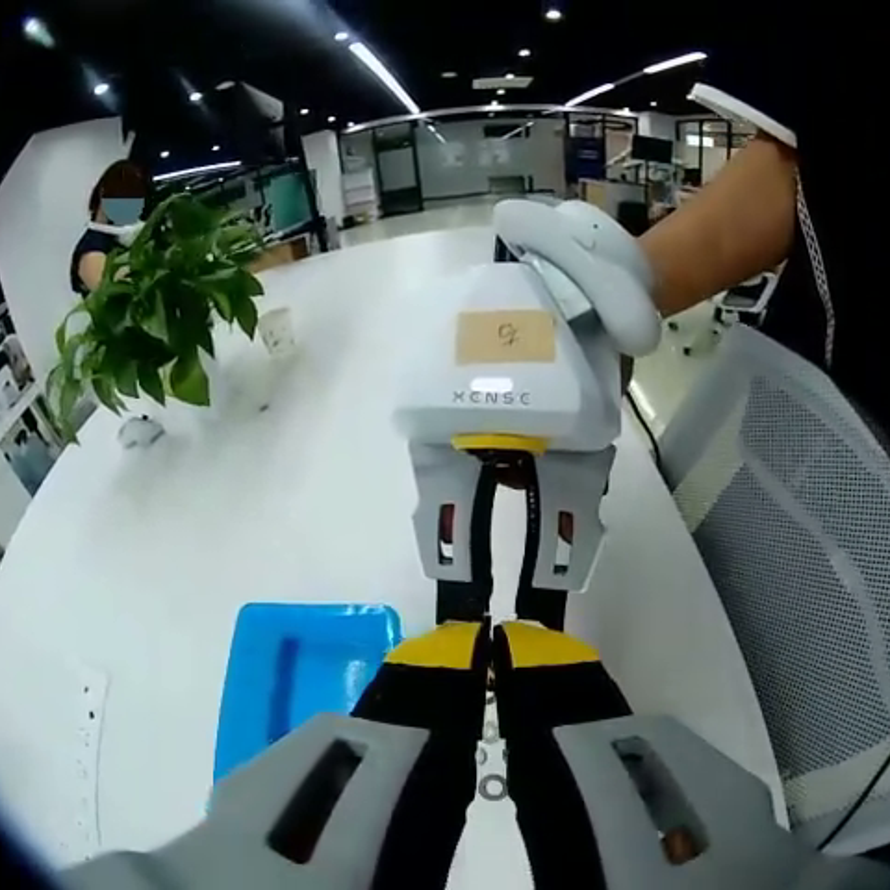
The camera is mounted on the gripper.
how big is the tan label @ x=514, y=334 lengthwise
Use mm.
around 25 mm
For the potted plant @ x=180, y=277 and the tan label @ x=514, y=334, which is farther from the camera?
The potted plant.
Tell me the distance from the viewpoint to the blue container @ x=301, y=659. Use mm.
Approximately 241 mm.
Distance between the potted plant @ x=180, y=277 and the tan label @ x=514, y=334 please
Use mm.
My estimate is 481 mm.
